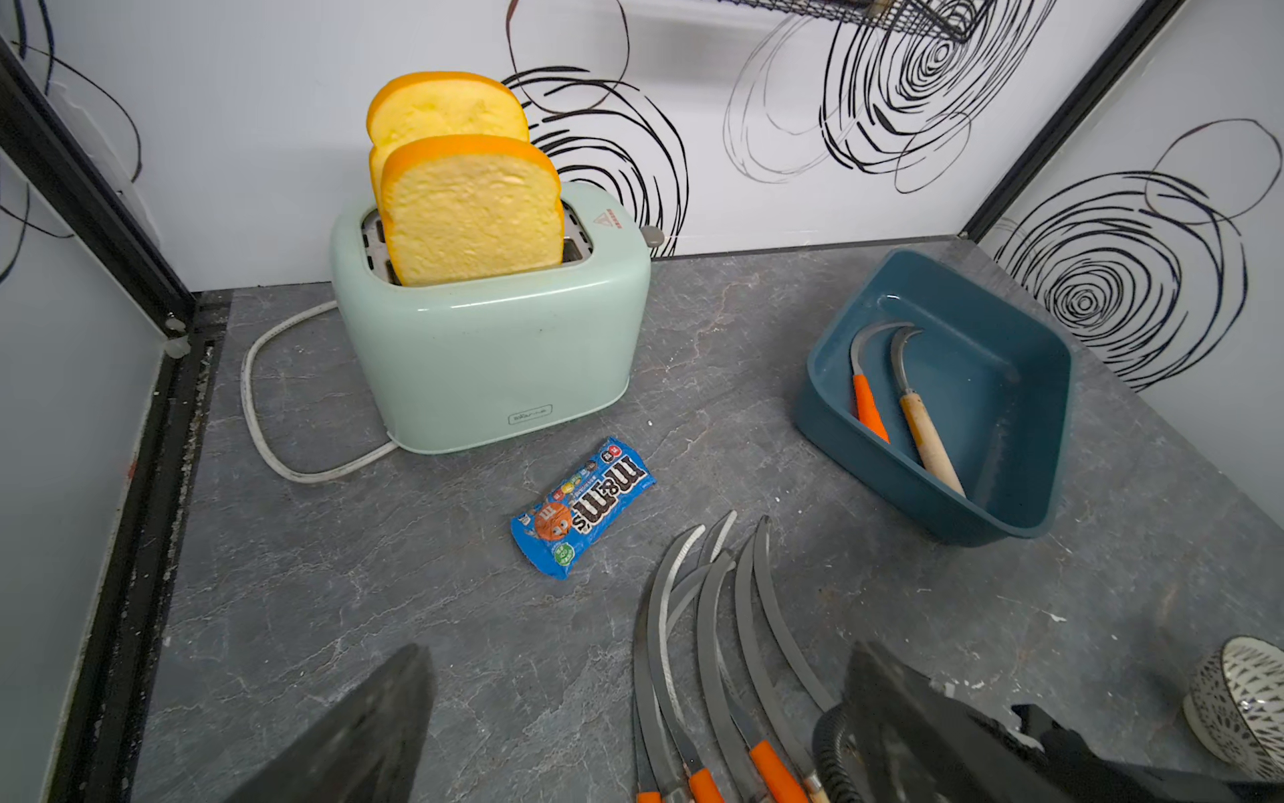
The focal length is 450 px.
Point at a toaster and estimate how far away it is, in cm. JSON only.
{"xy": [492, 358], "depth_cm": 31.9}
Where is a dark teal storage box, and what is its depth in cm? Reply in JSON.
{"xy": [987, 363], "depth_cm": 60.4}
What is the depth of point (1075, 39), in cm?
61.4
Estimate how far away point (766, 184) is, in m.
0.630
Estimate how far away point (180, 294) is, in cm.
45.2
